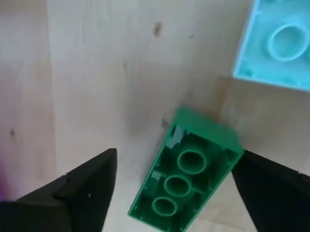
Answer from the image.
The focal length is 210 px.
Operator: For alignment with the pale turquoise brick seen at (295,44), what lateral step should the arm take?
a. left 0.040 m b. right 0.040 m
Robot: b.
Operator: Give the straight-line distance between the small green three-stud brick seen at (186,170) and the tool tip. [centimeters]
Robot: 1.7 cm.
